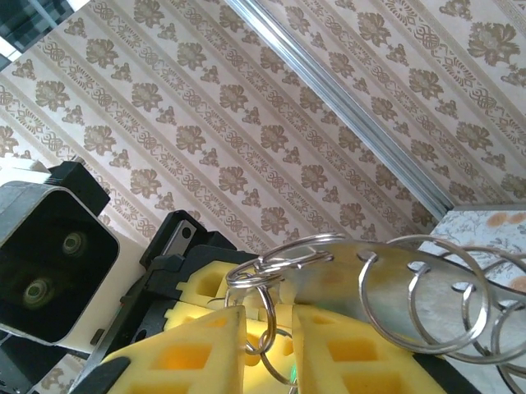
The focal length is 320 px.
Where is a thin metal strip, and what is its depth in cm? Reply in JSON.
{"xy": [260, 20], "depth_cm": 74.9}
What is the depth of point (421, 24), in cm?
49.5
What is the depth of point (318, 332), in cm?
7.2
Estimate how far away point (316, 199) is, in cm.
78.1
